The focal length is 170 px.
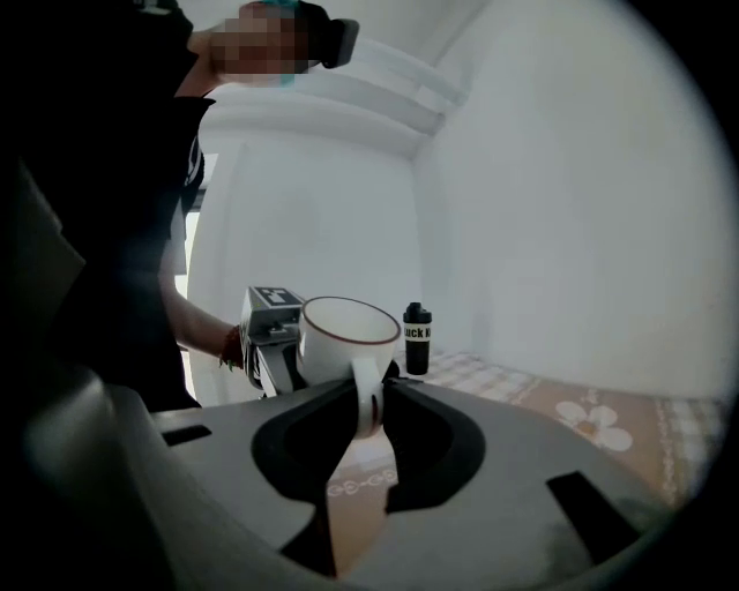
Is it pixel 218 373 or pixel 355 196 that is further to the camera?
pixel 355 196

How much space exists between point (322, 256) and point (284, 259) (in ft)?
0.519

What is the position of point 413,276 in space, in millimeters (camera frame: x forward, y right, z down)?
(876, 225, -77)

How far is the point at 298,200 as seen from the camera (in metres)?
0.689

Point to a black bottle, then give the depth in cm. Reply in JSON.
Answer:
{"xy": [417, 338], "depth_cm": 48.5}

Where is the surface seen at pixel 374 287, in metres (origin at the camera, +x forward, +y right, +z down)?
(0.796, 0.020, -0.016)

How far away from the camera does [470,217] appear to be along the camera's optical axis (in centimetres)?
59.0

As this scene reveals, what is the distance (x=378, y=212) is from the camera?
0.825 meters

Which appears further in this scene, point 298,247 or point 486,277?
point 298,247

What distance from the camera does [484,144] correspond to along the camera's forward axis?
1.553ft

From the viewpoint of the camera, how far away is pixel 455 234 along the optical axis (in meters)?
0.667

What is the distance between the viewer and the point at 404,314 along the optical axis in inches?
20.24

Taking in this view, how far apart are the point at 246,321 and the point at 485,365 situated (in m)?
0.636

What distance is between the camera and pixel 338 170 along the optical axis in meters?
0.763

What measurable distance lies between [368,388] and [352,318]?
5.3 centimetres

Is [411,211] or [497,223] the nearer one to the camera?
[497,223]

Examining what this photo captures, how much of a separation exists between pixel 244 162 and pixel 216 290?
0.605m

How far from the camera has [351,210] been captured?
2.545 feet
